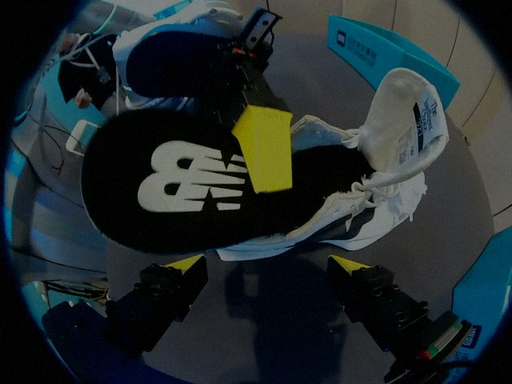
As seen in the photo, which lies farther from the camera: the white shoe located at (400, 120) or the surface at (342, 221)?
surface at (342, 221)
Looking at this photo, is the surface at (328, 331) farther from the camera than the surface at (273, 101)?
yes
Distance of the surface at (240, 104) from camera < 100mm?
yes
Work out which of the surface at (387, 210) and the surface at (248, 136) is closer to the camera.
surface at (248, 136)
